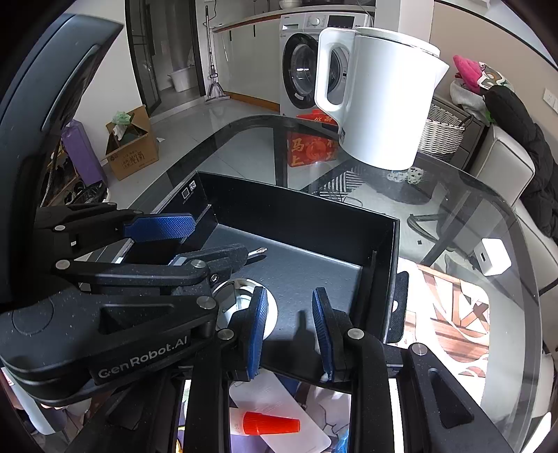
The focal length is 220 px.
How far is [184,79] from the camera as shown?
7.515 feet

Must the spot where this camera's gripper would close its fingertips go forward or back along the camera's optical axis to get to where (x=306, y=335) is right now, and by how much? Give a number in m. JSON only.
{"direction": "forward", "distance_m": 0.032}

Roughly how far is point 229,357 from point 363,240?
13.4 cm

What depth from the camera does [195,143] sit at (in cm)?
127.0

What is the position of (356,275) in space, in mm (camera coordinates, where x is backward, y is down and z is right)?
(-193, 31, 63)

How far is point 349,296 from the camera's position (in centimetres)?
18.1

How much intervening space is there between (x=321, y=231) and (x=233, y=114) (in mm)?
1839

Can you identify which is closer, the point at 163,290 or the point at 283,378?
the point at 163,290

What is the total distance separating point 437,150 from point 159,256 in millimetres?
931

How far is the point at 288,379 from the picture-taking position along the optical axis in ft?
0.464

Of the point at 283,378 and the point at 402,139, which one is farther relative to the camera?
the point at 402,139

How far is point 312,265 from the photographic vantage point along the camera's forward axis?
0.200m

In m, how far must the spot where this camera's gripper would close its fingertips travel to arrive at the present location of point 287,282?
0.060

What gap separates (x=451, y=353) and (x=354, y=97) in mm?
359

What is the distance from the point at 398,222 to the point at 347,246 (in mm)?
53

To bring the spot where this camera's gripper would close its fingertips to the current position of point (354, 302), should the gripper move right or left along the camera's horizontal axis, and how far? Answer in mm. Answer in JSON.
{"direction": "right", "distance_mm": 57}

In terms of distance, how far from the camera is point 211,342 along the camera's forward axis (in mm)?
71

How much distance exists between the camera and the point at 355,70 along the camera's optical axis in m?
0.231

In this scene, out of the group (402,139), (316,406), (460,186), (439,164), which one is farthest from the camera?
(439,164)

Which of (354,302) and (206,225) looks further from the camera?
(206,225)

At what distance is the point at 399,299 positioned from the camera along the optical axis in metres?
0.120

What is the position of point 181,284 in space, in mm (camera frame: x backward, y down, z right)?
(-77, 17, -44)

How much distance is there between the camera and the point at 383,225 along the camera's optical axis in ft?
0.479

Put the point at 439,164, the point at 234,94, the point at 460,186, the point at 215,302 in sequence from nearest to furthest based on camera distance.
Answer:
1. the point at 215,302
2. the point at 460,186
3. the point at 439,164
4. the point at 234,94

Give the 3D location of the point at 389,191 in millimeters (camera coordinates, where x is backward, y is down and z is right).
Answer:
(-276, -71, 142)

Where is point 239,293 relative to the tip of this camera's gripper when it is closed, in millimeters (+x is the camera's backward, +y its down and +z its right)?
(-35, 5, -41)

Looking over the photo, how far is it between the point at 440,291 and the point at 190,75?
372.0 cm
